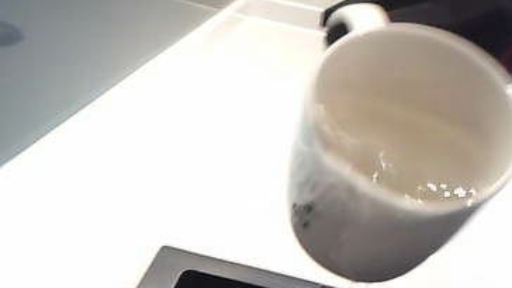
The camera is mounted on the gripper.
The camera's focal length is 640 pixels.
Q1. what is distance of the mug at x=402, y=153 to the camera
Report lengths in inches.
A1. about 10.7 in

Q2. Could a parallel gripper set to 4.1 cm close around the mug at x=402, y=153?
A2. no

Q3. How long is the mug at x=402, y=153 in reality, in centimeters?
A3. about 11.7 cm

